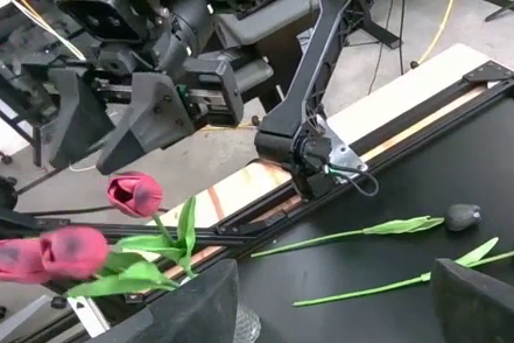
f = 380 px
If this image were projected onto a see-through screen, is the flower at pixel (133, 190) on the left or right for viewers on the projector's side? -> left
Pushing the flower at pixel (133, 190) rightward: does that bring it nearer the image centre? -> yes
